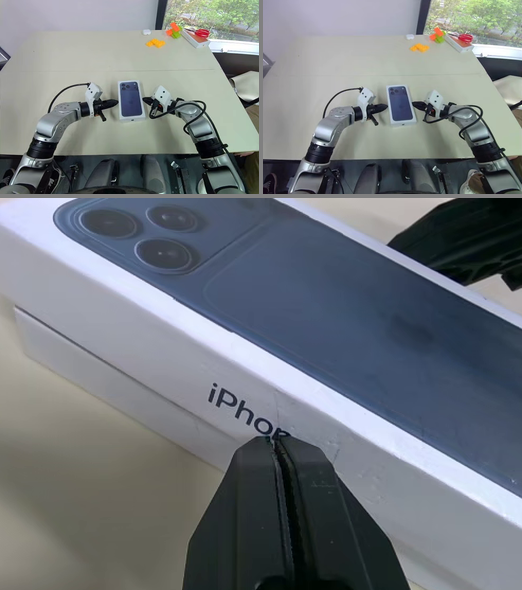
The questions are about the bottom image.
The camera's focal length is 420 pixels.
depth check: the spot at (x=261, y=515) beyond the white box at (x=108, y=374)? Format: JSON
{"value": false}
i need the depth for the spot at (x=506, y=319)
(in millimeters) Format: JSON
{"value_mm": 144}
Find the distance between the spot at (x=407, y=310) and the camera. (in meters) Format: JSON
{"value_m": 0.127}
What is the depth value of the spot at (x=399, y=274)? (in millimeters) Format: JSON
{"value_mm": 140}
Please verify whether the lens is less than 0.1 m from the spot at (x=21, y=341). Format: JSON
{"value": false}
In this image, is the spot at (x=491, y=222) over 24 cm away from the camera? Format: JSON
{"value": false}
